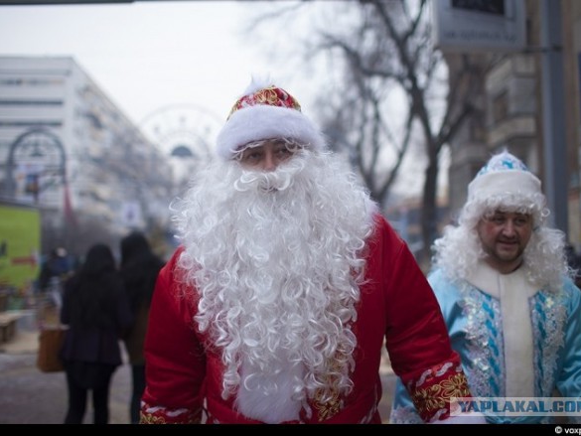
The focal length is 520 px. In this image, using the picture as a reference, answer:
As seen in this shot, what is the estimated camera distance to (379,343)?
5.74 ft

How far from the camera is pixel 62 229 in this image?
19333mm

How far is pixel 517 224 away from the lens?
7.85 ft

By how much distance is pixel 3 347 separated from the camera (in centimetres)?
853

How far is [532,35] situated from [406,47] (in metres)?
2.81

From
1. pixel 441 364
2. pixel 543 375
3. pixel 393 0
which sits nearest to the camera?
pixel 441 364

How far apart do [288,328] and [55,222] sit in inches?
738

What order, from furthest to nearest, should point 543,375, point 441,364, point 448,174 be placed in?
point 448,174
point 543,375
point 441,364

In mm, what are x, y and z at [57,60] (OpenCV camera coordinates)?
(-4848, -3282, 10819)

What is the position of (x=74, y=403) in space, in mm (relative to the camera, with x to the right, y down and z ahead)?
(-1767, 1523, 4267)

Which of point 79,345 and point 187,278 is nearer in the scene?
point 187,278

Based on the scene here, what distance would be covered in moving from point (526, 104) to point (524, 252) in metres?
18.2

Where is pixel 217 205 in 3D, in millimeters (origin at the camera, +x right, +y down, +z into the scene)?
(-265, -47, 1890)

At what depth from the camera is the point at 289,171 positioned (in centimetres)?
183

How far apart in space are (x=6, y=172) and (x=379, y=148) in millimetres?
13452

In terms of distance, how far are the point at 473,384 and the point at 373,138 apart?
716 inches

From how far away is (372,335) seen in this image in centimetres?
172

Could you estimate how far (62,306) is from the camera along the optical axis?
4459 millimetres

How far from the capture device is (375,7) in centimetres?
1186

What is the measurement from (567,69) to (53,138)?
1371cm

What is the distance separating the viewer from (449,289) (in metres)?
2.44

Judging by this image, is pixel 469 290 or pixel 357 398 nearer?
pixel 357 398

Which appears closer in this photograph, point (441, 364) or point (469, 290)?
point (441, 364)
